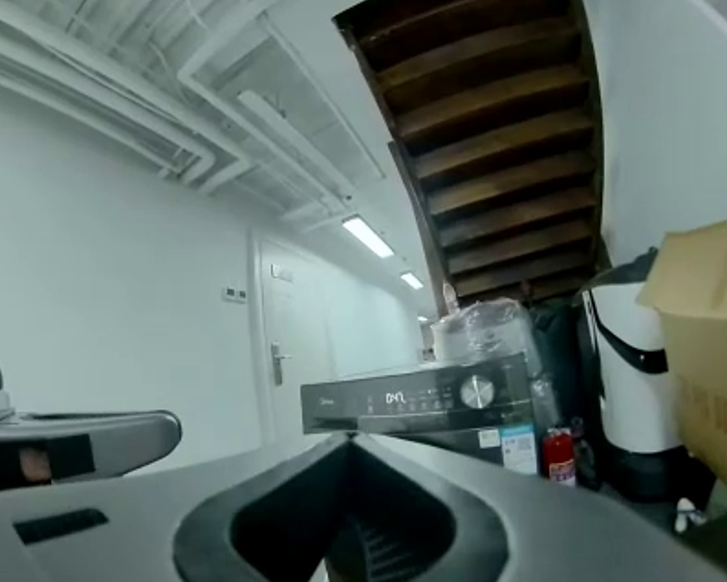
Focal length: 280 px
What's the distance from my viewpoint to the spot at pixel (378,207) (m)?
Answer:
3.052 m
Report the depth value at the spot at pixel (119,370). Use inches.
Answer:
40.6 in
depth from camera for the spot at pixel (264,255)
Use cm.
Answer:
224.8 cm
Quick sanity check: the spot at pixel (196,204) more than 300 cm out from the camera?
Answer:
no
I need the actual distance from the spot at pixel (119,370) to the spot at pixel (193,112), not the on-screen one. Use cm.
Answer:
138.9 cm
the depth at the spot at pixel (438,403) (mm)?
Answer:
546 mm
